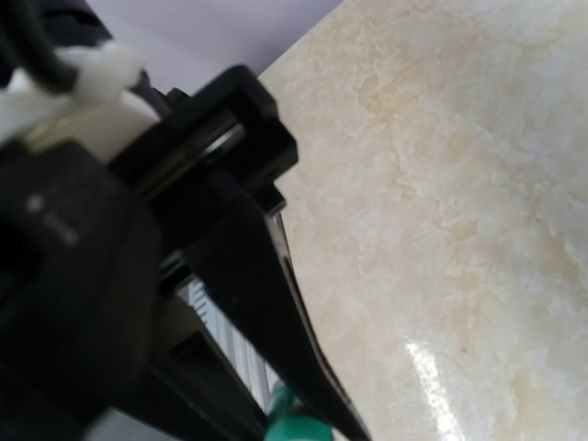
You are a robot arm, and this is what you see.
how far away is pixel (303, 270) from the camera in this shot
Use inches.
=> 15.5 in.
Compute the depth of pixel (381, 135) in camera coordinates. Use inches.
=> 15.9 in.
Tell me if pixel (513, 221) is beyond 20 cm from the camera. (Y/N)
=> Y.
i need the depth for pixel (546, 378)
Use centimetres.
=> 22.7 cm.
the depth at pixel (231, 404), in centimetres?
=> 13.5 cm.
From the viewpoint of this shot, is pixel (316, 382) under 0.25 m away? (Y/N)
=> Y.
